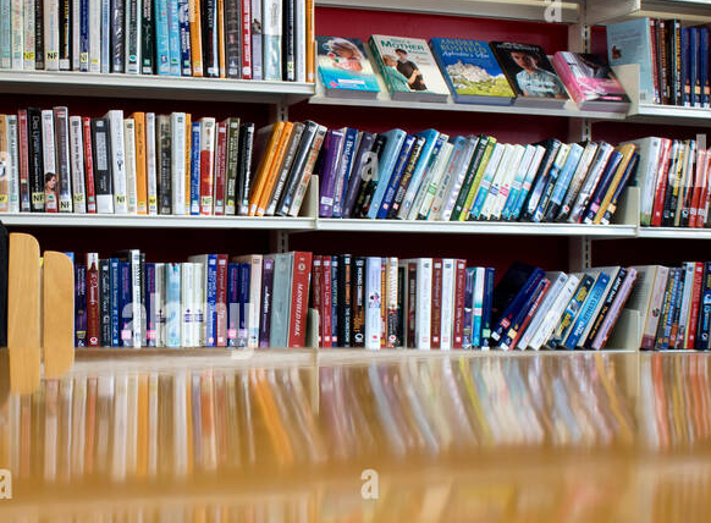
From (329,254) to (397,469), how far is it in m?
3.53

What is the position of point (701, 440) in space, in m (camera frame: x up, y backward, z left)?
(-0.04, -0.29, -0.08)

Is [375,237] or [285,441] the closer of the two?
[285,441]

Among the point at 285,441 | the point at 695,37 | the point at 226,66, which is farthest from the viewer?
the point at 695,37

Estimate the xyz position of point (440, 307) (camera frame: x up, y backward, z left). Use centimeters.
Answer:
(-14, -367, -25)

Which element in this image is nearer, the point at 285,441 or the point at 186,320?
the point at 285,441

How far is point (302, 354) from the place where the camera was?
37.7 inches

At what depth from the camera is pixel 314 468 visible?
0.73ft

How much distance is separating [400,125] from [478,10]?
464mm

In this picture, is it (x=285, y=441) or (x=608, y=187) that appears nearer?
(x=285, y=441)

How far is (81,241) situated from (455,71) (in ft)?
4.15

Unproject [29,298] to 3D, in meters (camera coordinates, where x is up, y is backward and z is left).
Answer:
(-0.04, -1.44, 0.40)

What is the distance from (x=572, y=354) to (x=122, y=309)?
2.42 metres

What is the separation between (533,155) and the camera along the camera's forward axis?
12.3 feet

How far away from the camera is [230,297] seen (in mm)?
3403

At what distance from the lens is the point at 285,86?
3.34m

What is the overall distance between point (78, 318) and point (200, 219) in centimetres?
44

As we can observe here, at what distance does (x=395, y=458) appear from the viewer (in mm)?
242

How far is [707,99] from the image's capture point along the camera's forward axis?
404 cm

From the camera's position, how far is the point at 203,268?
3.37 metres

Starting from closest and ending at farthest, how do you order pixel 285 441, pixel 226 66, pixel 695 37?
pixel 285 441, pixel 226 66, pixel 695 37

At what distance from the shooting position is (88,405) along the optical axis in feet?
1.24

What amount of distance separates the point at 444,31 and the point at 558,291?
0.93 m
